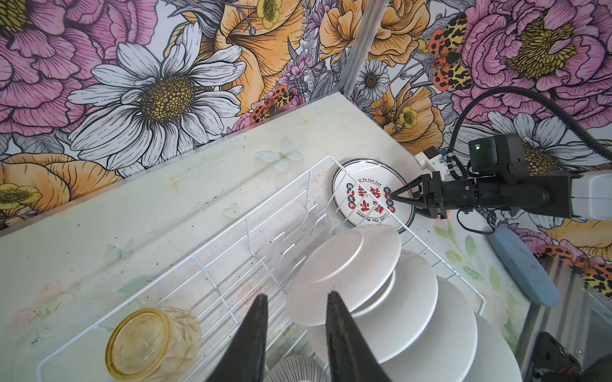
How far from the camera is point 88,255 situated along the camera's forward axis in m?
0.362

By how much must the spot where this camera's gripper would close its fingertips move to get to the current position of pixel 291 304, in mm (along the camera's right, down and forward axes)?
(-9, 111, 213)

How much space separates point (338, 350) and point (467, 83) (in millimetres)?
666

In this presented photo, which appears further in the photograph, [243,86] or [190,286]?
[243,86]

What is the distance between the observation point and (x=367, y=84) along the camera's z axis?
2.390 ft

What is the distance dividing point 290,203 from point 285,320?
0.211 meters

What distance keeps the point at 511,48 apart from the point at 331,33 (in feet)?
1.298

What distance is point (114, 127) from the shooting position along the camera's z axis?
1.256ft

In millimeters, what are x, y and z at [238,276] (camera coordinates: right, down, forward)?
(-107, 156, 386)

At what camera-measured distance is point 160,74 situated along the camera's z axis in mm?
374

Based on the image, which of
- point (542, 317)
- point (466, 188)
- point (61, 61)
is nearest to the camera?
point (61, 61)

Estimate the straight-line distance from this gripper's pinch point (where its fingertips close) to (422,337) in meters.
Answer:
0.227

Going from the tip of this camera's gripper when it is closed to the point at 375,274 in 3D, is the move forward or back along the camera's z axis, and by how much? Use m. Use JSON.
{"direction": "forward", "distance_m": 0.156}

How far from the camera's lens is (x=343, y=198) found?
511 mm

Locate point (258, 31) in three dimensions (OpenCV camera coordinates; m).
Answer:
(-0.080, -0.290, 0.436)

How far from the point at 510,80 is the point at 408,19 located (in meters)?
0.275

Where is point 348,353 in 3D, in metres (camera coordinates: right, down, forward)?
(0.015, 0.047, 0.063)

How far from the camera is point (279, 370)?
30.0 centimetres

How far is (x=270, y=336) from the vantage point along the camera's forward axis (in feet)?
1.143

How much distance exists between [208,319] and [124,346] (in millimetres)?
131

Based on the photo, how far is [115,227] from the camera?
0.392 m

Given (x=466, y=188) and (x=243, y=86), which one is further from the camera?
(x=243, y=86)

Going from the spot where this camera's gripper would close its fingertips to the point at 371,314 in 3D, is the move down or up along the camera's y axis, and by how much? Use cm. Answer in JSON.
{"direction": "down", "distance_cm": 9.6}

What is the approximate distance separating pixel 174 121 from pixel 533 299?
829 mm

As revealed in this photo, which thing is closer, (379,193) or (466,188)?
(466,188)

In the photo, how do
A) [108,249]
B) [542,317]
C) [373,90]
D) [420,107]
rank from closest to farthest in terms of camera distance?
[108,249]
[542,317]
[420,107]
[373,90]

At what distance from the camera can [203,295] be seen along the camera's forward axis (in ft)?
1.186
